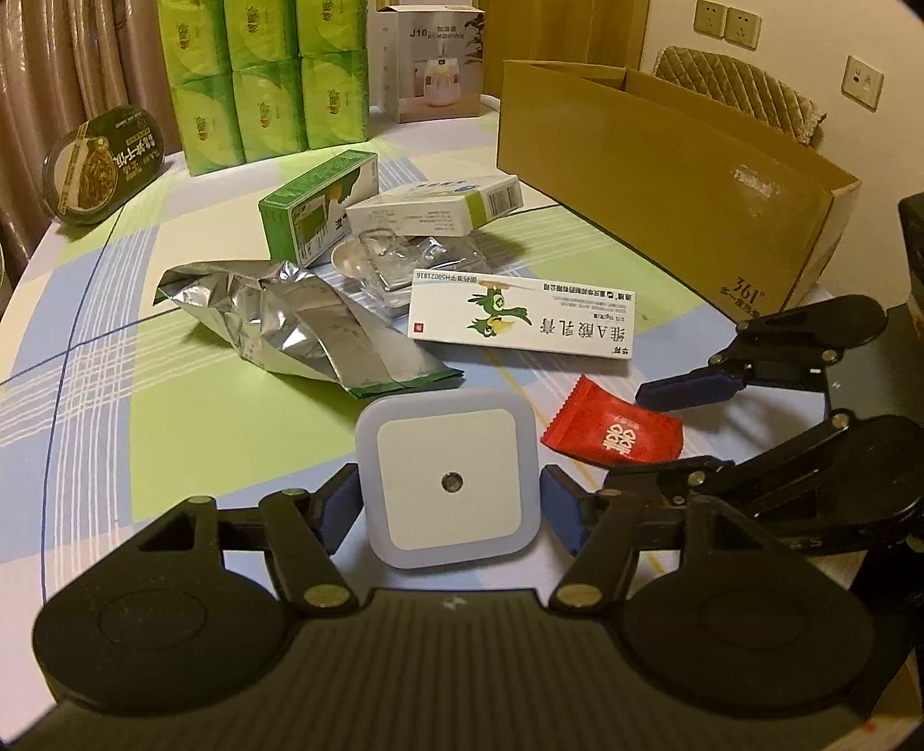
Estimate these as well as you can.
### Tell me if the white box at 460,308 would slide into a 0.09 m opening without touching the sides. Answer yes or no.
Yes.

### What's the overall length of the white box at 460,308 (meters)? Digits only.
0.123

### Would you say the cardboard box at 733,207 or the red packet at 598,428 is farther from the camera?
cardboard box

